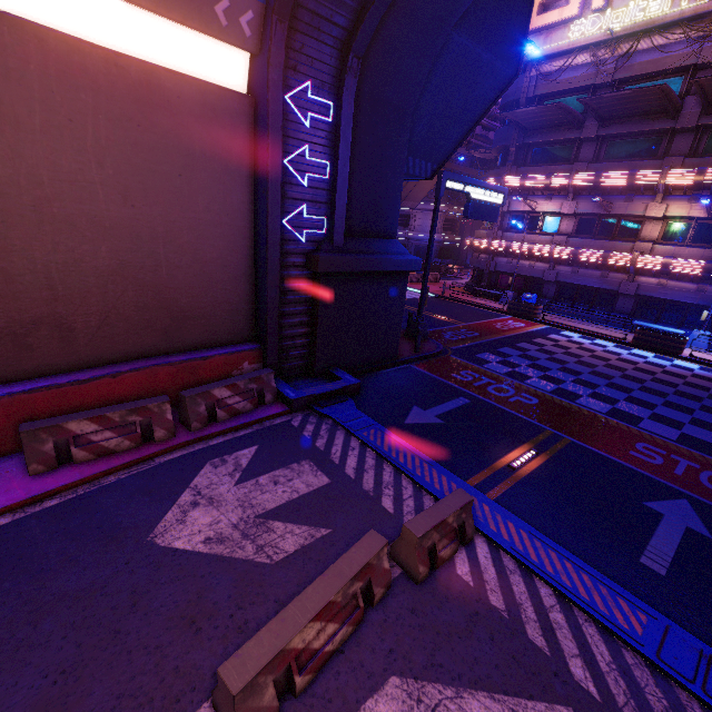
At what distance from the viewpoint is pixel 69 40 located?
20.8ft

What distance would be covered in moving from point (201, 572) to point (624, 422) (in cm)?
1230

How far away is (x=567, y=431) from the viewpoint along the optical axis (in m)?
10.3

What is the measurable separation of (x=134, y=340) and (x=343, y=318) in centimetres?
586

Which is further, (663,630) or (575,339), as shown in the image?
(575,339)

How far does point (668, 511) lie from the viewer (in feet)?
24.6

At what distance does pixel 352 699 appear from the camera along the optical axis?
404 centimetres

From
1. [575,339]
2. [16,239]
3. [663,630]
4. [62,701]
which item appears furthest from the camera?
[575,339]

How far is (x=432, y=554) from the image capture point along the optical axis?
18.6ft

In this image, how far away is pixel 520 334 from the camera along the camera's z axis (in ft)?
67.3

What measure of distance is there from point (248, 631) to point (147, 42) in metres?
10.8

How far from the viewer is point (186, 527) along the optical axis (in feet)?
19.7

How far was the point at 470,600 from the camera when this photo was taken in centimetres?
526

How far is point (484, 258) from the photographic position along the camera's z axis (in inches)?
1205

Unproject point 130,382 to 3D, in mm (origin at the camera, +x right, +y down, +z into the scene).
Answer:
(-5270, 612, 8328)

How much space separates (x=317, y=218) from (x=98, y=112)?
5.20 metres

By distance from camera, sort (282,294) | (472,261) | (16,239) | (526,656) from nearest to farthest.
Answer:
(526,656)
(16,239)
(282,294)
(472,261)

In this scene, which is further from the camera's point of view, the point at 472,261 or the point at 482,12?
the point at 472,261

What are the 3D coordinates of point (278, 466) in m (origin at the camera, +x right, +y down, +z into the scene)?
(-1.67, 2.39, 7.68)

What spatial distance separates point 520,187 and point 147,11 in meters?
26.7

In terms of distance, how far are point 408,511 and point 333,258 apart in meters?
6.95

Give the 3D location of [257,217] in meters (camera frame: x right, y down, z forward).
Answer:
(-2.63, -3.70, 9.52)
